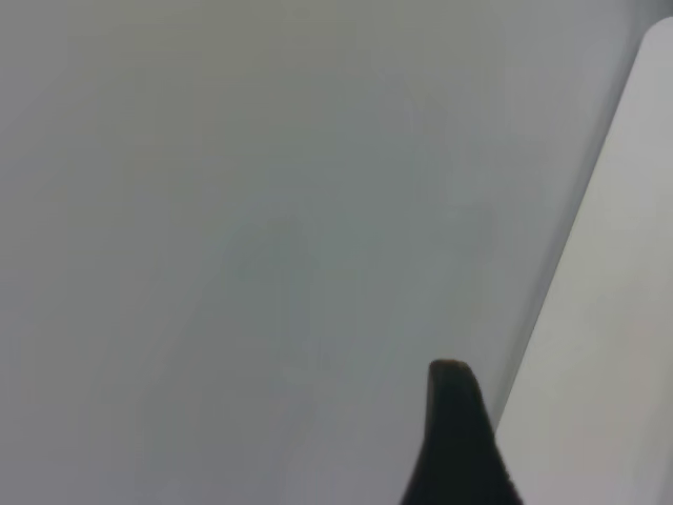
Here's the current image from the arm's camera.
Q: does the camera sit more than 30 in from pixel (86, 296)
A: no
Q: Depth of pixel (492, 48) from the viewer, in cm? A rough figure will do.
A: approximately 55 cm
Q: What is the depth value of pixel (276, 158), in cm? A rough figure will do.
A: approximately 43 cm
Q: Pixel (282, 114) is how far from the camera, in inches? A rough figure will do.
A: approximately 17 in
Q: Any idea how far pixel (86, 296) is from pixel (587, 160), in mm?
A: approximately 520 mm
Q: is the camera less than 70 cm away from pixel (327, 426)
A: yes
